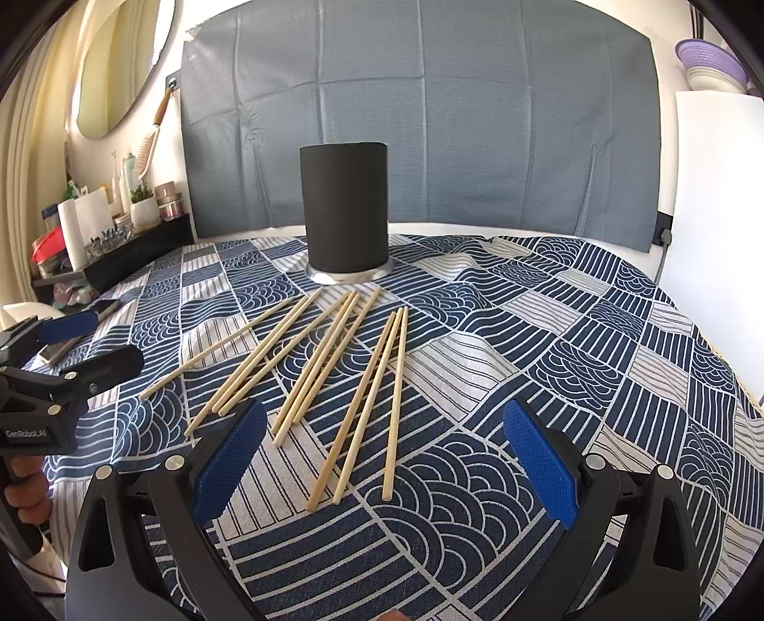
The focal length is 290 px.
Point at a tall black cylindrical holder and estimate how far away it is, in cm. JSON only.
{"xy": [343, 177], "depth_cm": 29.0}
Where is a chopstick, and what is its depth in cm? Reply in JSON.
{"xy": [388, 479], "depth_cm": 13.4}
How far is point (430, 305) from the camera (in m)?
0.293
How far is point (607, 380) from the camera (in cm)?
18.4
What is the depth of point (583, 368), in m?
0.199
